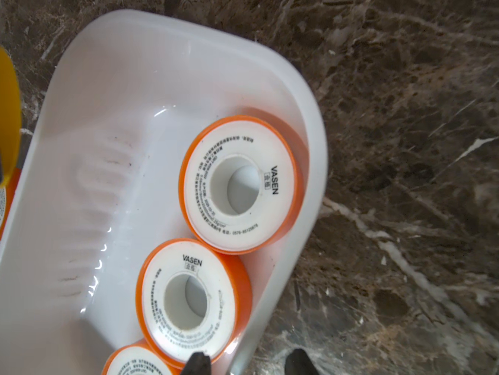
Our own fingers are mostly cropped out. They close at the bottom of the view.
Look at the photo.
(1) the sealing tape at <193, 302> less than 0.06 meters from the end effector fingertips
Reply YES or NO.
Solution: NO.
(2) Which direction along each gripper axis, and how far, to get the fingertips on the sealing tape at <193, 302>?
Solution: Left by 0.037 meters, down by 0.032 meters and forward by 0.063 meters.
